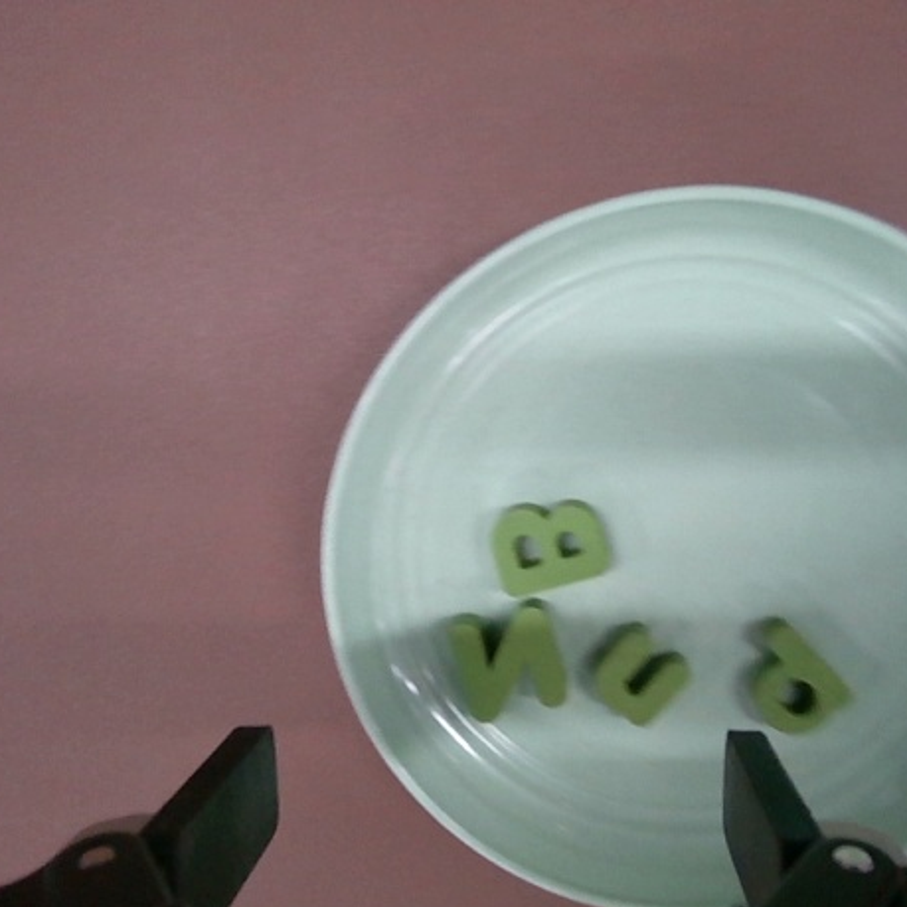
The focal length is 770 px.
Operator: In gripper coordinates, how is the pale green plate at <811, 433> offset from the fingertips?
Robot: Right by 8.4 cm, up by 7.1 cm and forward by 5.8 cm.
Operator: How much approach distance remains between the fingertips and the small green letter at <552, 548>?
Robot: 5.8 cm.
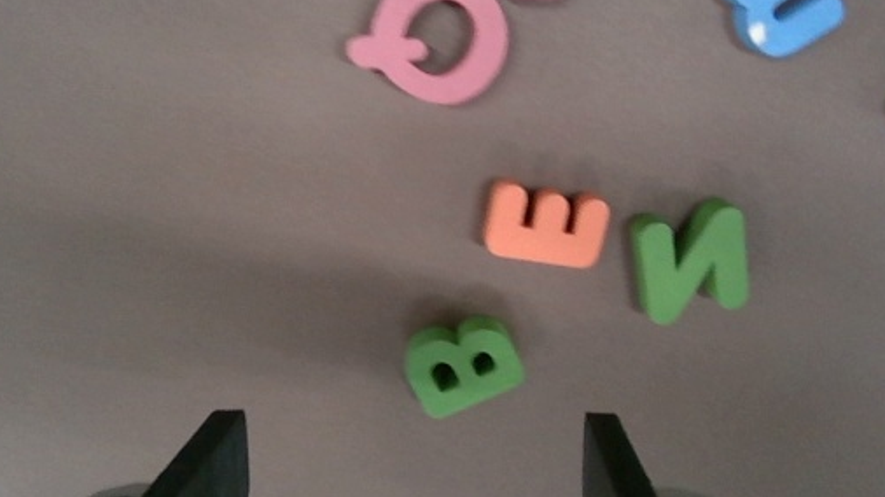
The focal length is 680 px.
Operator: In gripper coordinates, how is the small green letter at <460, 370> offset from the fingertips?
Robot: Right by 1.1 cm, up by 1.2 cm and forward by 3.2 cm.
